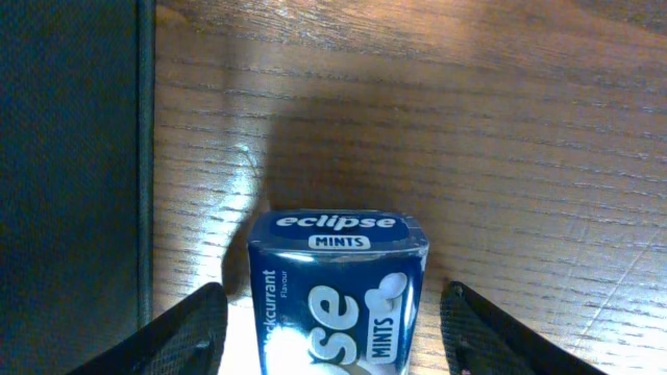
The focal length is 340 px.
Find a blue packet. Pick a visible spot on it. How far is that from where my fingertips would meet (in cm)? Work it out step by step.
Where the fingertips would meet: pixel (329, 310), depth ≈ 9.5 cm
Blue packet: pixel (339, 259), depth ≈ 6.8 cm
Ahead = object depth - fingertip depth = 6.8 - 9.5 = -2.7 cm
Right of the fingertips ≈ 0.2 cm
Down from the fingertips ≈ -2.0 cm
Distance = sqrt(ahead^2 + right^2 + down^2) = sqrt((-2.7)^2 + 0.2^2 + (-2.0)^2) = 3.4 cm
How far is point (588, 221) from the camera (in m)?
0.088
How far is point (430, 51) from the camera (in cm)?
7.9
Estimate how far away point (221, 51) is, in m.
0.081
